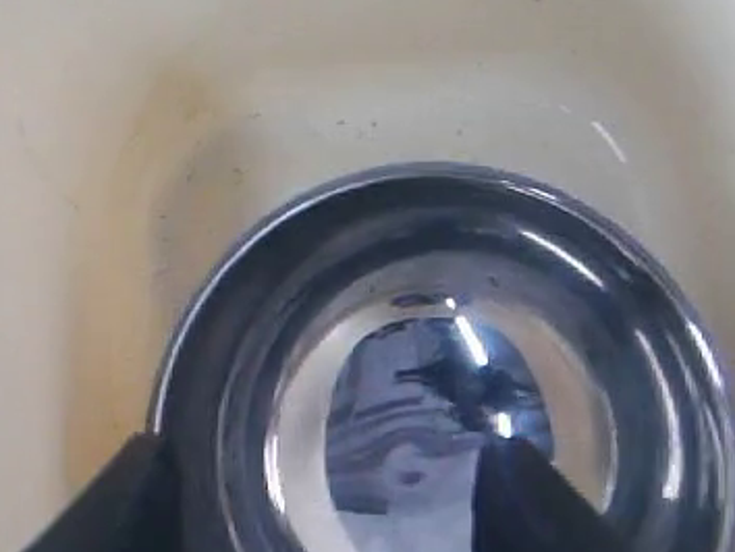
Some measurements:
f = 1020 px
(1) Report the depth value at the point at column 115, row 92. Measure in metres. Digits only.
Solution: 0.237
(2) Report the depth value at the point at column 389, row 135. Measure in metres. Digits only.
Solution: 0.289
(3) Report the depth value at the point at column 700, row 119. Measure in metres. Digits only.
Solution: 0.257
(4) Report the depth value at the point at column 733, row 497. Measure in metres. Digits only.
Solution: 0.203
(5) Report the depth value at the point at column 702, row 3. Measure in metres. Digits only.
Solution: 0.230
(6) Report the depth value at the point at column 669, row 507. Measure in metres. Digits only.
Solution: 0.211
